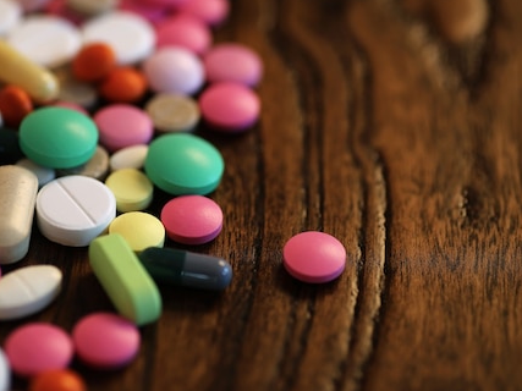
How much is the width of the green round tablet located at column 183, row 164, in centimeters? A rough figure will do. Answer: I'd say 1 centimeter.
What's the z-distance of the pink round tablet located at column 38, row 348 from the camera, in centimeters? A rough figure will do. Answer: Close to 17 centimeters.
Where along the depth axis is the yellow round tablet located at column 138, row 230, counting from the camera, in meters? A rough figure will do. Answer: About 0.19 meters.
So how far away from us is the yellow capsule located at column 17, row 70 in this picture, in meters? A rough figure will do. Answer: Close to 0.21 meters.
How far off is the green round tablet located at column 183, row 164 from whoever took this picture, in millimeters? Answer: That's 197 millimeters.
